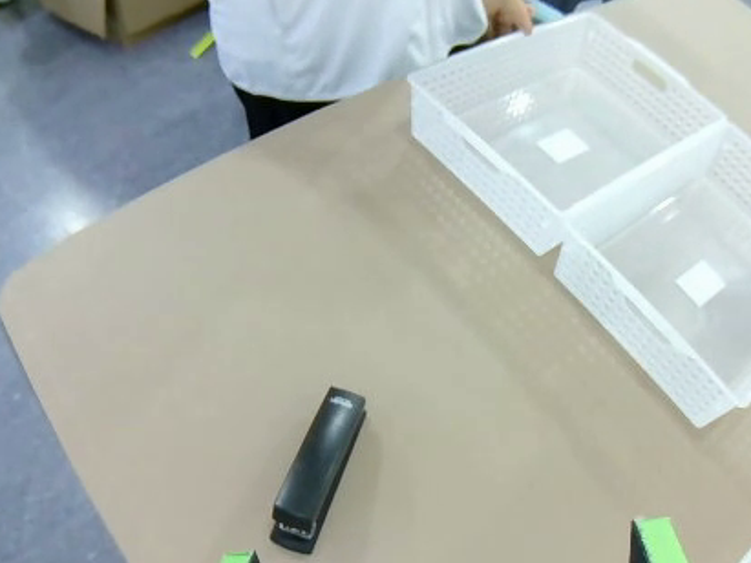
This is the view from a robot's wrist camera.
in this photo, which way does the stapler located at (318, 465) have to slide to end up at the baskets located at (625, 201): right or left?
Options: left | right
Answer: right
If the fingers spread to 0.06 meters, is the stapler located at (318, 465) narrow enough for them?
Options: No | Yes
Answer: Yes
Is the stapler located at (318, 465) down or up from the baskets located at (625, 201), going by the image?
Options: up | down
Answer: down
